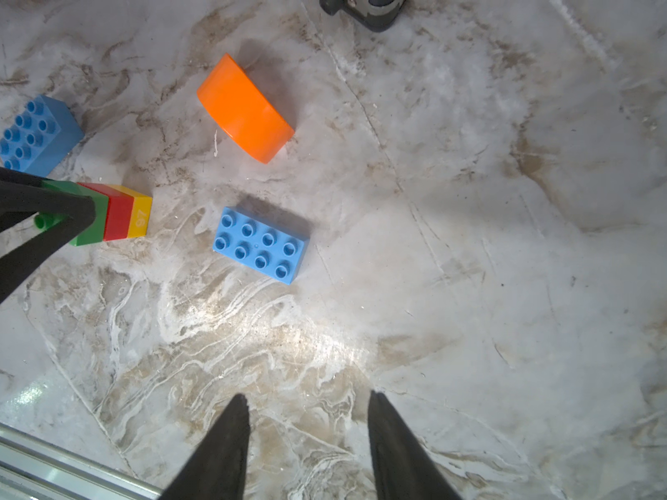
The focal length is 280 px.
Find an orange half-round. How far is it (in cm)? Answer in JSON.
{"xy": [237, 106], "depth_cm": 17.3}
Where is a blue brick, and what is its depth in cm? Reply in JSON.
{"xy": [43, 136], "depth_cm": 22.3}
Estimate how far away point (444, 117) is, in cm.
18.4
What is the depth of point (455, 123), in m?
0.18
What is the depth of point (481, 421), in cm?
20.5
